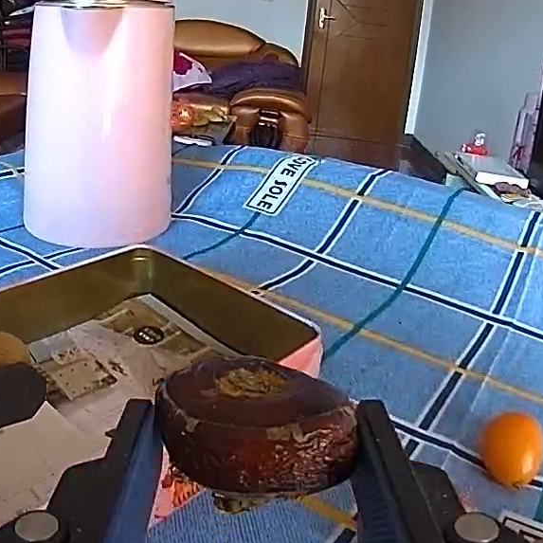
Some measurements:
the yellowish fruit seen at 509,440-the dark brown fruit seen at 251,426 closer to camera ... The dark brown fruit
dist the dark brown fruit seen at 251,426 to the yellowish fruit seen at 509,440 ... 21.6 cm
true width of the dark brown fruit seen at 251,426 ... 3.6 cm
